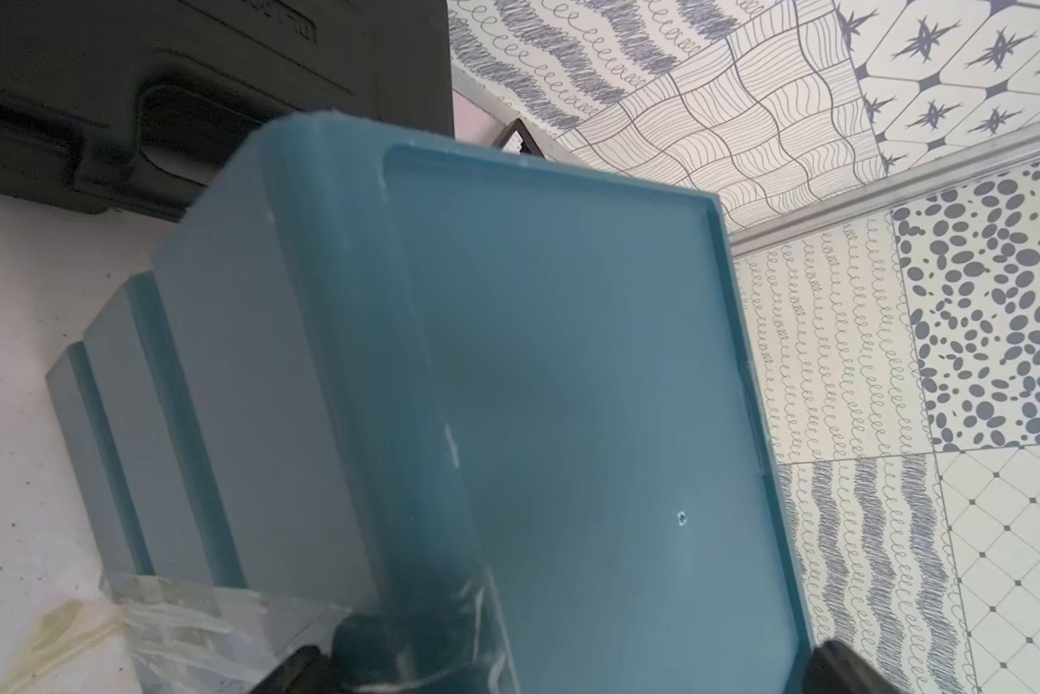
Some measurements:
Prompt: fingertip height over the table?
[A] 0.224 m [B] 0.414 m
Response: A

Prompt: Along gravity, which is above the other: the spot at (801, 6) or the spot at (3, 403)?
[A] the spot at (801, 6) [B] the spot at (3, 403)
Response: A

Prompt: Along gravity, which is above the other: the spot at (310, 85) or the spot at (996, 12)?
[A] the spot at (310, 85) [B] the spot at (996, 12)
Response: B

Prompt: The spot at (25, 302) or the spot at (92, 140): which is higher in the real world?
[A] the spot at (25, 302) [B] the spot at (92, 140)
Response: B

